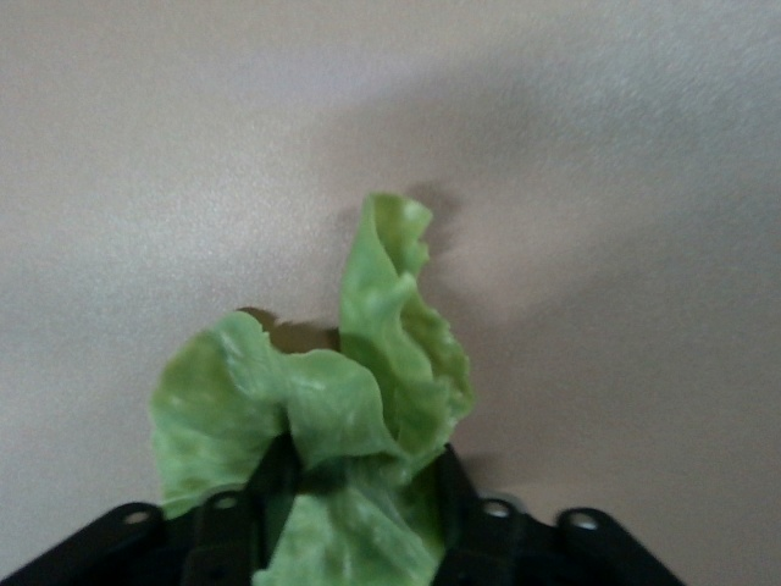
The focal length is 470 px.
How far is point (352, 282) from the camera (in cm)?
12.3
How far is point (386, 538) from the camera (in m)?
0.127
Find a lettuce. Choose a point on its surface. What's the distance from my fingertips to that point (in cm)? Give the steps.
Where the fingertips would meet: at (364, 477), depth ≈ 16.4 cm
Lettuce: at (370, 409), depth ≈ 12.0 cm
Forward = object depth - fingertip depth = 12.0 - 16.4 = -4.4 cm
Right of the fingertips ≈ 0.4 cm
Down from the fingertips ≈ -3.4 cm
Total distance = sqrt(forward^2 + right^2 + down^2) = sqrt((-4.4)^2 + 0.4^2 + (-3.4)^2) = 5.6 cm
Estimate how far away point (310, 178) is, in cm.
13.0
